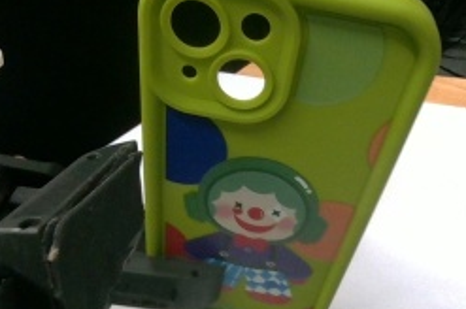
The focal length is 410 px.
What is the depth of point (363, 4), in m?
0.091
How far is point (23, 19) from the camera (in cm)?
98.5
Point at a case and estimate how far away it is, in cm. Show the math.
Position in the image: (285, 149)
Opposite edges: (142, 122), (390, 172)
Apparent span = sqrt((390 - 142)**2 + (172 - 122)**2) = 253 px
Actual span ~ 7.3 cm
Distance from the camera = focal length * actual span / apparent span = 410 * 7.3 / 253 = 11.8 cm
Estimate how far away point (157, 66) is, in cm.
10.6
